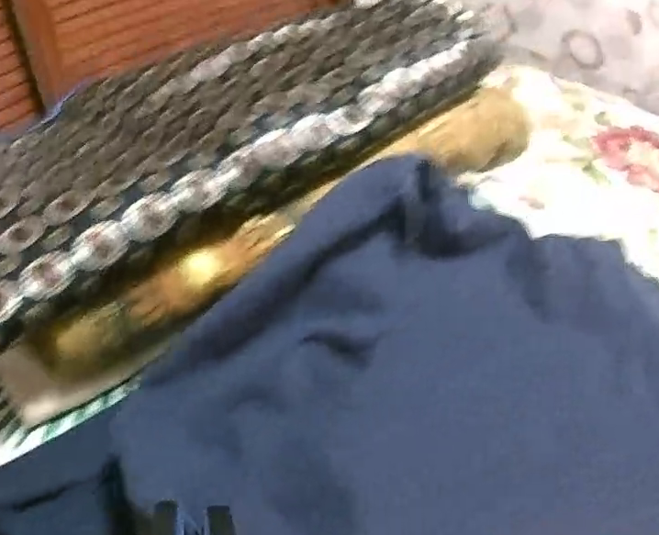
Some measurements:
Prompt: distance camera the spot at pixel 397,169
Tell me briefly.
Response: Depth: 23.1 centimeters.

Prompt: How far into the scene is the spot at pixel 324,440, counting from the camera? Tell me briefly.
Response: 16.9 centimeters.

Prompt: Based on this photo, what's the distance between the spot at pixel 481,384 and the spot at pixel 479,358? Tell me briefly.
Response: They're about 1.2 centimeters apart.

